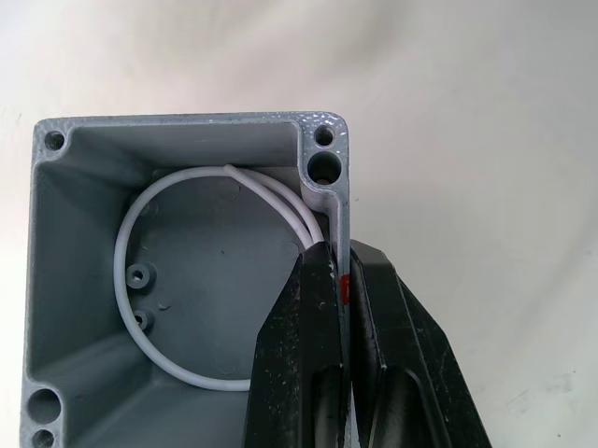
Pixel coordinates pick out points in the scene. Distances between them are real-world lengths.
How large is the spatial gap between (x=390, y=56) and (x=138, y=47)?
10.5 cm

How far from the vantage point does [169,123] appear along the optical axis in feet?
0.257

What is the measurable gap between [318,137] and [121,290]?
0.074 m

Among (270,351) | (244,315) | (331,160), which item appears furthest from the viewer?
(244,315)

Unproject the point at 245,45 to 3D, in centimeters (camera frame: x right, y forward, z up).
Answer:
(-2.3, 15.1, 7.3)

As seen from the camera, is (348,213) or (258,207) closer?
(348,213)

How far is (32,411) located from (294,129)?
3.40 inches

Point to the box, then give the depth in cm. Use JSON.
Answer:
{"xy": [178, 281], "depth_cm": 11.5}

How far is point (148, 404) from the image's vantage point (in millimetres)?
105

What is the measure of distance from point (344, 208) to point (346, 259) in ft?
0.036

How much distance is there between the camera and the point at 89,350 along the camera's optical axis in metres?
0.098

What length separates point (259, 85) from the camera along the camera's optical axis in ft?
0.487

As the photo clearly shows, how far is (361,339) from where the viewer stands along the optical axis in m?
0.068

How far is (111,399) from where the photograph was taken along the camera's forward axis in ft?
0.317

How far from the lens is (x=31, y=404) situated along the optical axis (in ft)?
0.269

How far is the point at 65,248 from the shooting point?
0.298 feet

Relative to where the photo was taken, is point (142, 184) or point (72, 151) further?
point (142, 184)

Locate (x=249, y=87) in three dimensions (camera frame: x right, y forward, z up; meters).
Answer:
(-0.021, 0.149, 0.055)
